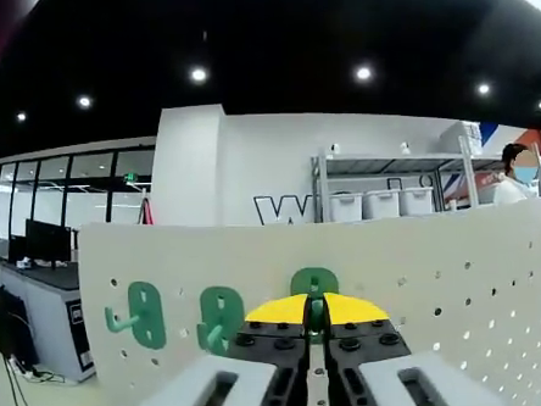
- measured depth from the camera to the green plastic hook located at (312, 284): 0.13 m.
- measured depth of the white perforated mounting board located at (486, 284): 0.13 m.
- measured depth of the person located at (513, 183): 0.95 m.
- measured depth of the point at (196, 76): 2.12 m.
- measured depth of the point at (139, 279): 0.14 m.
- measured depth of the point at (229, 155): 2.74 m.
